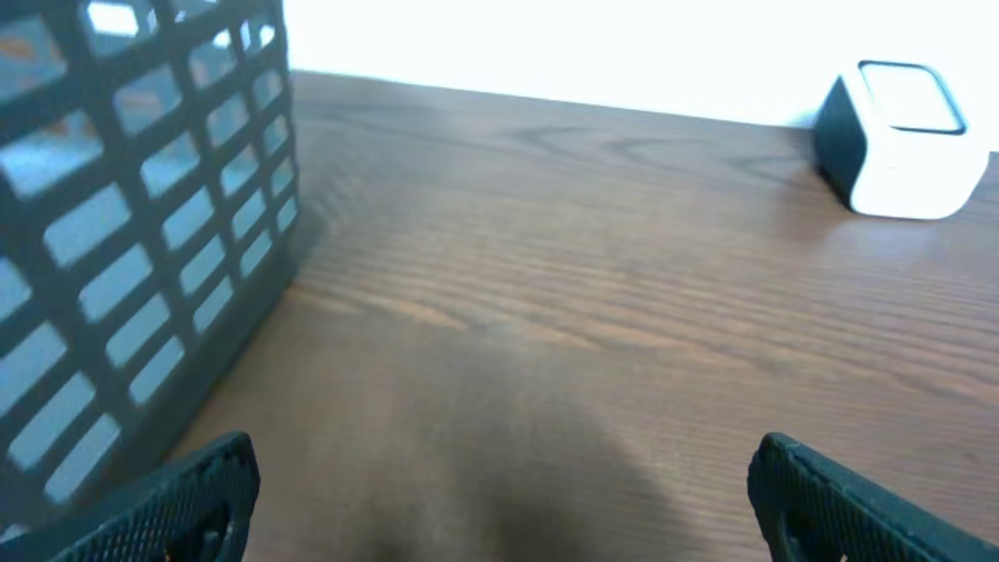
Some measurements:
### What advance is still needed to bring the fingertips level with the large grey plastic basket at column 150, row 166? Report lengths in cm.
9.1cm

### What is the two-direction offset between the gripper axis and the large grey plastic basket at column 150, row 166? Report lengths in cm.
left by 11.3cm, up by 3.5cm

